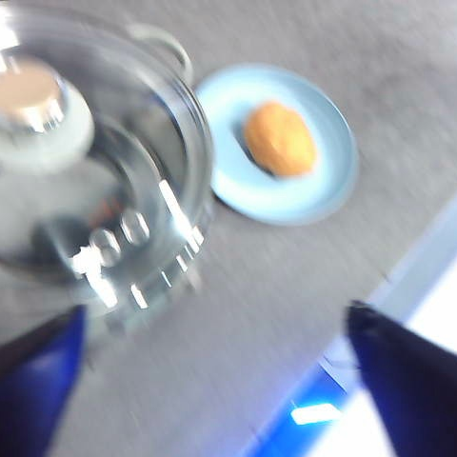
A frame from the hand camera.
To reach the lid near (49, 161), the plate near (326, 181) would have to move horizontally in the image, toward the left.
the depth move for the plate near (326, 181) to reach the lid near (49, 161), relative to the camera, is closer
